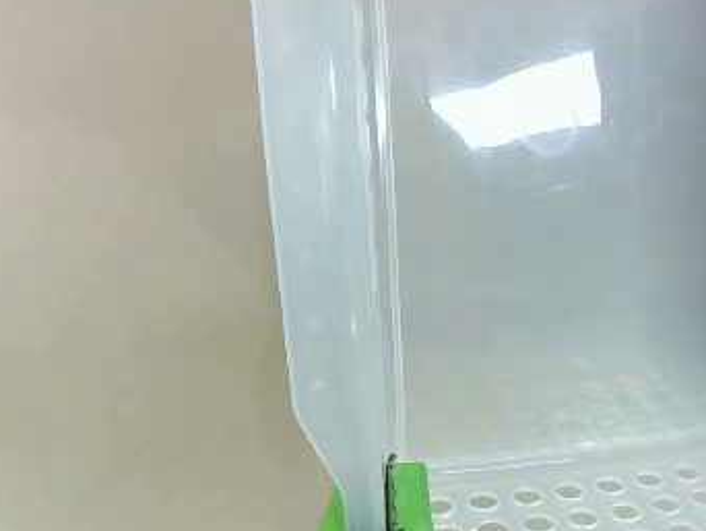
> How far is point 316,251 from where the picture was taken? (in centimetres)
In this image, the depth of point 316,251 is roughly 10.2 cm.
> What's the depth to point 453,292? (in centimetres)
Point 453,292 lies at roughly 20.7 cm from the camera.
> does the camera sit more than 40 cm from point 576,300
no
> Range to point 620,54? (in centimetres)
From the lens, point 620,54 is about 19.0 cm away.
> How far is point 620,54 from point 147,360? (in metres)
distance from point 620,54 to point 147,360 is roughly 0.171 m
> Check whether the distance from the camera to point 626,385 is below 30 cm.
yes
